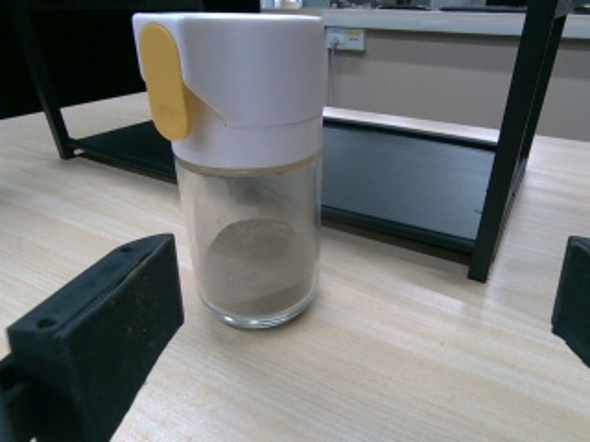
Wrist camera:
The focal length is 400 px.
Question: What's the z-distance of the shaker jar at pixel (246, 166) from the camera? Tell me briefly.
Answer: 16.3 cm.

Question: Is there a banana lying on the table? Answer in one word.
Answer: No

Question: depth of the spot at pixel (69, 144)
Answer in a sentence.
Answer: It's about 41.9 cm away.

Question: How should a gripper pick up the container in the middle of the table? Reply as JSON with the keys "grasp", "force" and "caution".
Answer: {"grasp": "close the jaws around the sides of the body", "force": "gentle but firm", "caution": "keep it upright and avoid knocking it, since the body looks like glass"}

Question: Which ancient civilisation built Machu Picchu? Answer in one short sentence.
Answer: The Inca built Machu Picchu.

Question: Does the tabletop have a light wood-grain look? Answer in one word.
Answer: Yes

